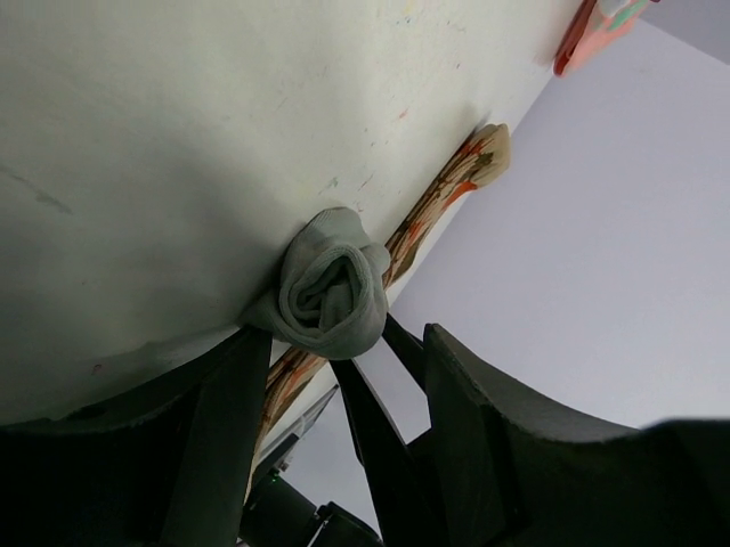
(1) is the camera less than 20cm away from the spot at [376, 75]
A. No B. Yes
Solution: B
(2) Estimate the distance between the camera and the spot at [423, 321].
A. 146.2cm B. 68.1cm C. 31.7cm
Solution: B
(3) From the camera's point of view, how much farther is the spot at [445, 272] than the spot at [380, 457]?
A. 52.9cm B. 32.0cm
Solution: A
